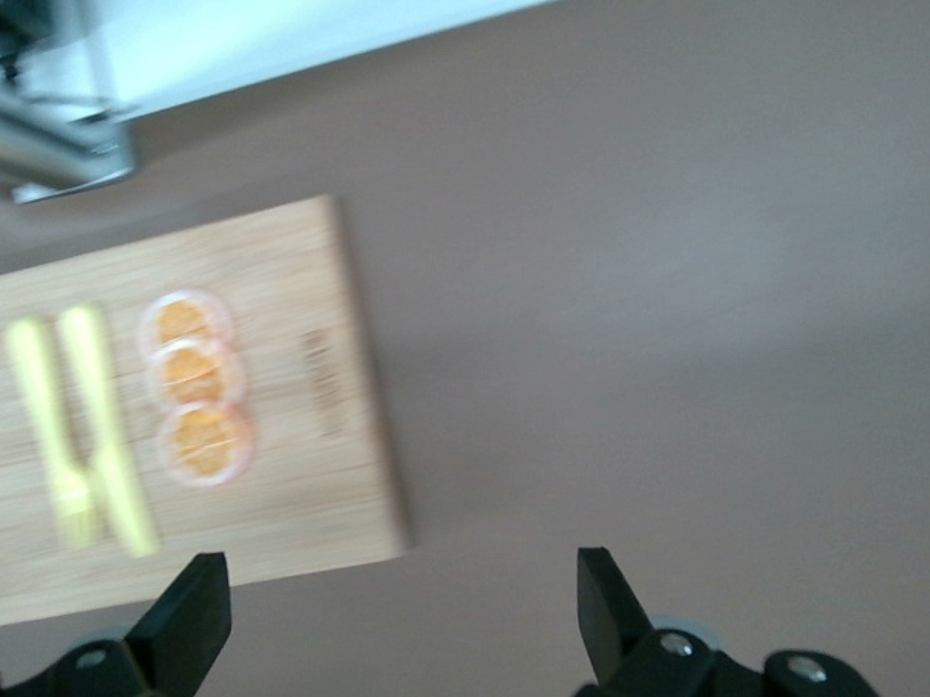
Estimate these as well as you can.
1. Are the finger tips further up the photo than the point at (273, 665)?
Yes.
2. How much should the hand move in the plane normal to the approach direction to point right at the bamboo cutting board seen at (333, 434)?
To line the gripper up with the bamboo cutting board seen at (333, 434) in its own frame, it should move 5.9 centimetres left and 2.5 centimetres down.
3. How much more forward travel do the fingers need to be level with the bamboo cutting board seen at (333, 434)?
In the pointing direction, the distance still to close between the jaws and the bamboo cutting board seen at (333, 434) is 22.2 centimetres.
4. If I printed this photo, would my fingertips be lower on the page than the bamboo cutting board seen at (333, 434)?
Yes.
